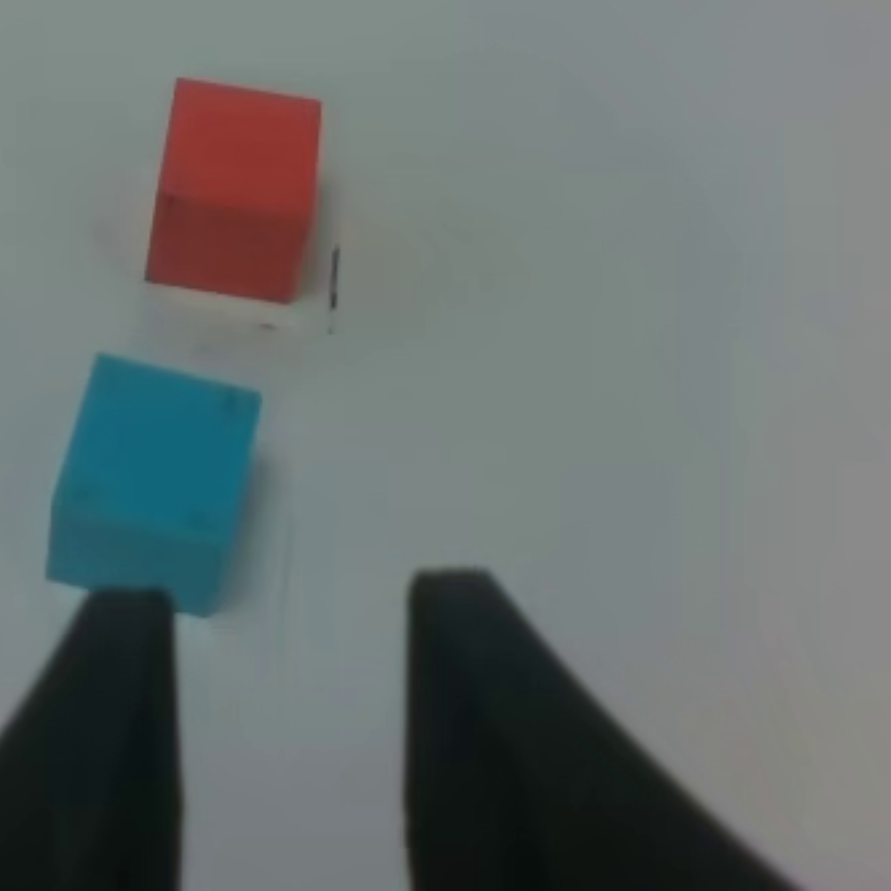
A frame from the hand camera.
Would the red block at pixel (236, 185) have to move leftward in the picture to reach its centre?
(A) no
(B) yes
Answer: (A)
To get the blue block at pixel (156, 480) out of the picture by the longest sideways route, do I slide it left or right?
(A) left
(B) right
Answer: (B)
